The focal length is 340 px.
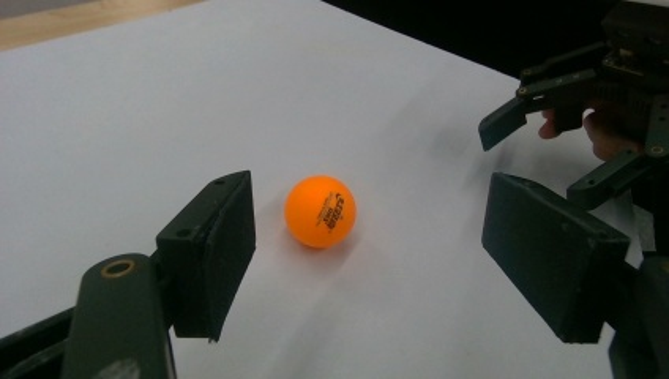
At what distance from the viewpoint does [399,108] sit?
1.084ft

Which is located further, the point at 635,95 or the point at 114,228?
the point at 635,95

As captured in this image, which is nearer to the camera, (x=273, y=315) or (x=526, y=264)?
(x=526, y=264)

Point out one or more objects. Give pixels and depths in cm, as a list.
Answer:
- ball (321, 213): 17.6 cm

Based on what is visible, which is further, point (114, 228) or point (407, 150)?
point (407, 150)

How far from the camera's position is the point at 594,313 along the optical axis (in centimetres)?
7.0

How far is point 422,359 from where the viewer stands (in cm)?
16.9

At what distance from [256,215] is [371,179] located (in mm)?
90

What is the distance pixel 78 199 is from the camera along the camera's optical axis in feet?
0.636

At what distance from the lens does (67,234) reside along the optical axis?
7.02 inches

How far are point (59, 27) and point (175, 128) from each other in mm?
239

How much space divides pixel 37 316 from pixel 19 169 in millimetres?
101

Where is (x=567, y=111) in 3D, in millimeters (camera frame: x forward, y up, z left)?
(253, 58, -173)

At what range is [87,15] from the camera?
0.385 meters

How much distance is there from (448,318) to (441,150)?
0.153 metres

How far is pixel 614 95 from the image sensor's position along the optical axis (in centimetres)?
22.6

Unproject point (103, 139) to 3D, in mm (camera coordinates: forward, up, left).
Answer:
(229, 34, 156)

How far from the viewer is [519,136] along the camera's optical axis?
334 millimetres
